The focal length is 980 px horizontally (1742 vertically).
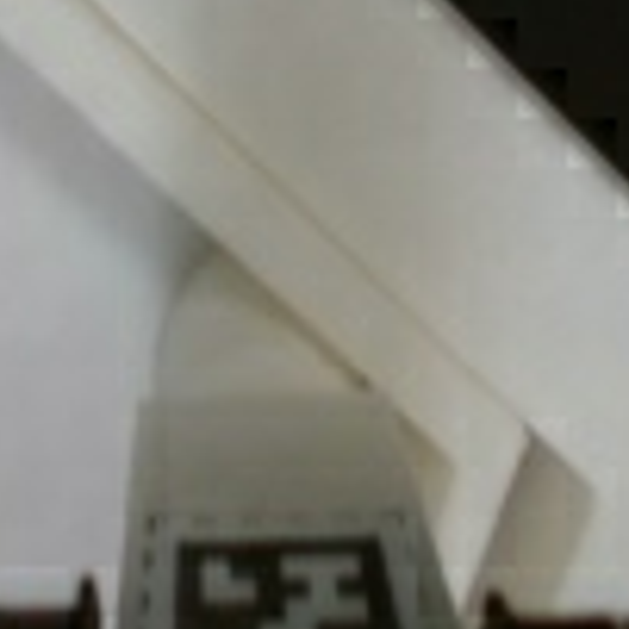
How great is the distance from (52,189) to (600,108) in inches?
3.26

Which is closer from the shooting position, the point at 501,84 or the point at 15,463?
the point at 501,84

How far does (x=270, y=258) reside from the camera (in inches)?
4.84

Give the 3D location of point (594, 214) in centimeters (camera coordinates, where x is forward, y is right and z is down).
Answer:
(12.4, 3.4, -0.7)

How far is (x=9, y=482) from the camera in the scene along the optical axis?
154 millimetres

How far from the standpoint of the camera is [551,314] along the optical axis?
0.127 m

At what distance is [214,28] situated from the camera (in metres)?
0.116

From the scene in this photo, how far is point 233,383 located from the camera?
13.2cm

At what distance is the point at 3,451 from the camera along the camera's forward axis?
0.500 ft

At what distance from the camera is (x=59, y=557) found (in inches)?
6.17

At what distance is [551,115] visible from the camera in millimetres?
123

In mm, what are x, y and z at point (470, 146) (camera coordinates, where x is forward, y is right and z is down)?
(121, 19, -12)

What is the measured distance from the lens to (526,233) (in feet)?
0.407

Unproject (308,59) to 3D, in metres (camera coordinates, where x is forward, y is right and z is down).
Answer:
(0.118, -0.001, -0.017)

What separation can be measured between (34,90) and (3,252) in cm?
1.5

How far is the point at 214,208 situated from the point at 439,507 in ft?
0.121

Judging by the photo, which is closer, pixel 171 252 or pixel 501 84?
pixel 501 84

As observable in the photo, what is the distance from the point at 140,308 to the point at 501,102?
0.194 feet
